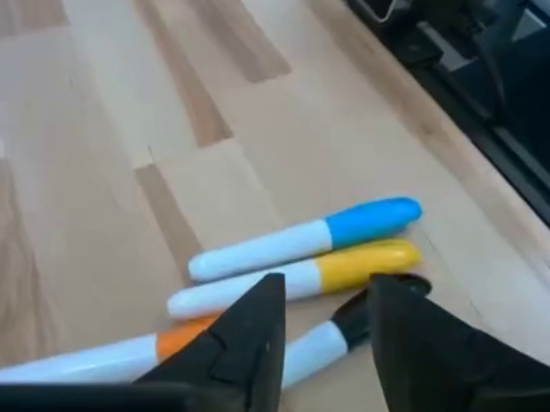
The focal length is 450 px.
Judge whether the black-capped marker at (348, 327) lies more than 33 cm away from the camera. No
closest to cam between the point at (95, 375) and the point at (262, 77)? The point at (95, 375)
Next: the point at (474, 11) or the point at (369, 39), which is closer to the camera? The point at (474, 11)
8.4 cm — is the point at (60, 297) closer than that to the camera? No
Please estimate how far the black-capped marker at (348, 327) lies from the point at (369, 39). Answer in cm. ~16.0 cm
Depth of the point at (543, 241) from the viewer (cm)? ~17.7 cm
